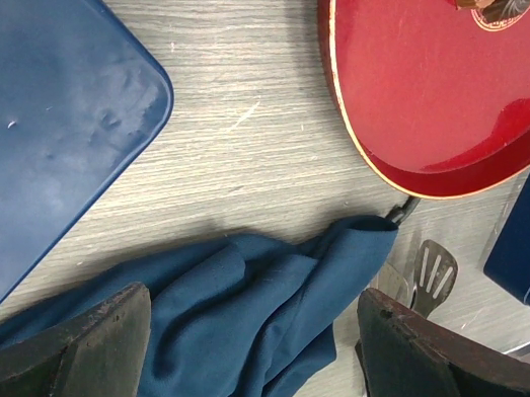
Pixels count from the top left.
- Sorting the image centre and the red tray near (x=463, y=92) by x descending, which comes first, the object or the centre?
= the object
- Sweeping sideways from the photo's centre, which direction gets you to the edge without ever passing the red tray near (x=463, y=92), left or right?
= left
